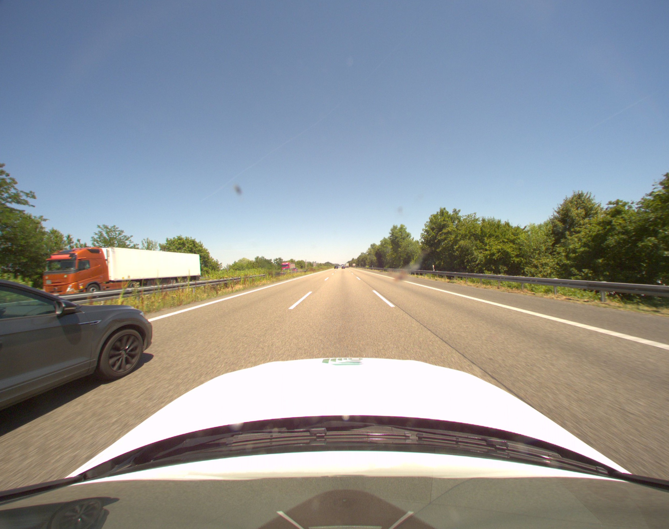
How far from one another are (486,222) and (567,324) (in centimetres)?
2142

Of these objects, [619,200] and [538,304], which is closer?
[538,304]

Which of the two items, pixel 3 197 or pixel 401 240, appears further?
pixel 401 240

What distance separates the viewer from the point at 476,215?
109ft

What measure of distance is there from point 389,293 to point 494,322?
702 cm

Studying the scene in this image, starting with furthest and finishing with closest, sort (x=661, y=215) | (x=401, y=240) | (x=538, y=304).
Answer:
(x=401, y=240) → (x=661, y=215) → (x=538, y=304)

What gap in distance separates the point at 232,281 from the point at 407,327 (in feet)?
48.4

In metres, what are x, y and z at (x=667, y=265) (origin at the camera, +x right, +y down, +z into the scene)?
(14.47, 0.10, 11.03)

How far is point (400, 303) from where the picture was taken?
9.70m

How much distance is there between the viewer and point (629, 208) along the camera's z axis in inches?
580

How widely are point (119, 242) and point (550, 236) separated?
53282 mm

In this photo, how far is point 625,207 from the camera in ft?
48.8

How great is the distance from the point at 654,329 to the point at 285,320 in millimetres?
8457

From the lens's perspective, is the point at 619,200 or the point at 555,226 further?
the point at 555,226

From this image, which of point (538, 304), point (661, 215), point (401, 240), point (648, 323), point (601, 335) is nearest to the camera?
point (601, 335)

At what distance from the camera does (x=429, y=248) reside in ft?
119

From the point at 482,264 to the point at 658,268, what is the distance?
12167 millimetres

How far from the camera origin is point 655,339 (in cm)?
474

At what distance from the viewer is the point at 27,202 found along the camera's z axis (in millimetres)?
26356

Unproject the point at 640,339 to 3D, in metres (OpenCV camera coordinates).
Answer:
(5.74, 1.43, 4.77)

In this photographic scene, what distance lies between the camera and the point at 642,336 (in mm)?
4955

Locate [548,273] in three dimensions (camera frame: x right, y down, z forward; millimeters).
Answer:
(15502, 775, 18577)

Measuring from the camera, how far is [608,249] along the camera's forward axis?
14.2m
